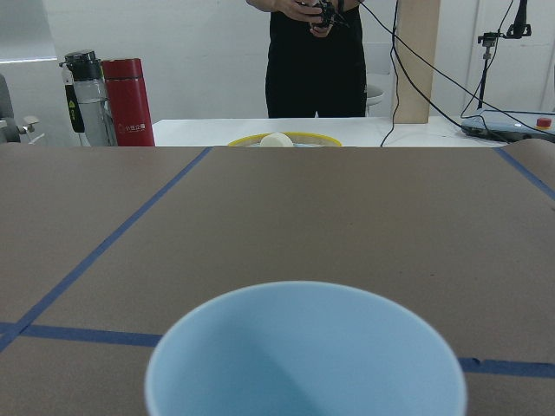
<question>Give the pixel coordinates of the person. If it isn't there, say "can't see it".</question>
<answer>x=312, y=52</answer>
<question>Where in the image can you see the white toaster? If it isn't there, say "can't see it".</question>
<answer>can't see it</answer>
<question>Give a pixel on a red bottle, and its distance along the optical axis in m. If it isn't there, say "can't see it".</question>
<answer>x=127, y=103, 0.68 m</answer>
